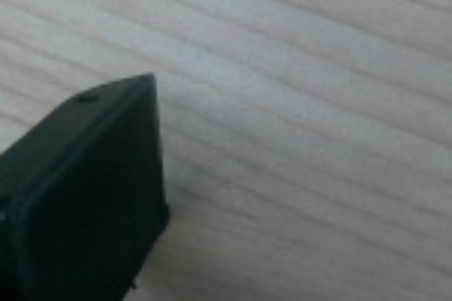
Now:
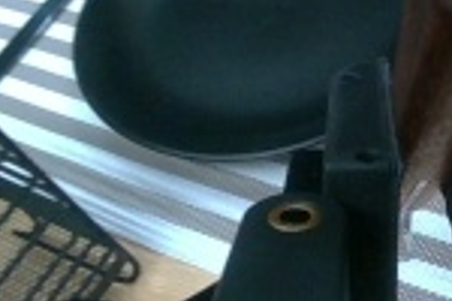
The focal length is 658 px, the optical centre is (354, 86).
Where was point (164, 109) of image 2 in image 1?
out of view
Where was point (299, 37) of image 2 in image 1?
out of view
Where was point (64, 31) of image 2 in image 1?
out of view
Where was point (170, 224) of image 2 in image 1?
out of view
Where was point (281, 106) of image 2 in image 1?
out of view
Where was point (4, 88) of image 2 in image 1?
out of view
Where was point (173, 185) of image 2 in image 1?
out of view
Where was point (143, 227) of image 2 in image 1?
out of view
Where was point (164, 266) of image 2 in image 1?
out of view
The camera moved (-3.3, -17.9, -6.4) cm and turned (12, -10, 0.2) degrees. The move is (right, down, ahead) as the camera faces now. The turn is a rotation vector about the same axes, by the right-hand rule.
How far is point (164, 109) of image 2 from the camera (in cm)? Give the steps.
In image 1: out of view, so can't triangulate
Depth by eye ≈ 33.2 cm
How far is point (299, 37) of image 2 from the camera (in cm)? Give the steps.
In image 1: out of view, so can't triangulate
Depth by eye ≈ 35.6 cm
